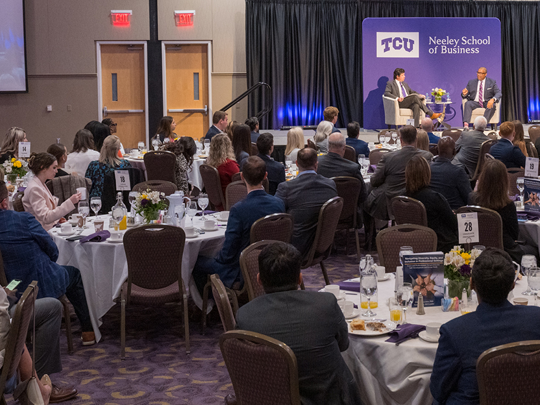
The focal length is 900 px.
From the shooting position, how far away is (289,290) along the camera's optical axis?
3560mm

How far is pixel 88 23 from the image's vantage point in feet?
54.5

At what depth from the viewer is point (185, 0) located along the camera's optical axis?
1669 cm

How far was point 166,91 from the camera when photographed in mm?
17154

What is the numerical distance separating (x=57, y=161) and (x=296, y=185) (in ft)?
6.73

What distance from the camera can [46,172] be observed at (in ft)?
22.0

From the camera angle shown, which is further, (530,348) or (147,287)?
(147,287)

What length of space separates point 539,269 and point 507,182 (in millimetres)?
1795

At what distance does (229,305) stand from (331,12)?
13812 mm

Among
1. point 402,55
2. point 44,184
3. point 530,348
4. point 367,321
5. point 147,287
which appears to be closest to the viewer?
point 530,348

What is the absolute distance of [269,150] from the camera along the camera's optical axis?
27.9 feet

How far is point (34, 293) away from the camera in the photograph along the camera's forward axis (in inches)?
162

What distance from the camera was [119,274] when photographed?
6.04 m

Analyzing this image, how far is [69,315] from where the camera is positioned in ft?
20.0

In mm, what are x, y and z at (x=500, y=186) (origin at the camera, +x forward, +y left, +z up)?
(5964, -1553, 108)

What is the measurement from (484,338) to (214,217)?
393 centimetres

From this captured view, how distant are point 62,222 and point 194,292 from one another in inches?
50.0

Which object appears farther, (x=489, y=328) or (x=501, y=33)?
(x=501, y=33)

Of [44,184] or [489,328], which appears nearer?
[489,328]

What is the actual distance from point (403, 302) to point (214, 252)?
7.91ft

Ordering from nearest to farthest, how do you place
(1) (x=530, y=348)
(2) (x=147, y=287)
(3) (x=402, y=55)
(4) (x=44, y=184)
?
(1) (x=530, y=348) → (2) (x=147, y=287) → (4) (x=44, y=184) → (3) (x=402, y=55)

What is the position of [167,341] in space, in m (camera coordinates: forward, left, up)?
(6.14, 0.68, -0.93)

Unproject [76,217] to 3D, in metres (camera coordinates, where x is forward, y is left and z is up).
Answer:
(6.65, 1.36, -0.11)
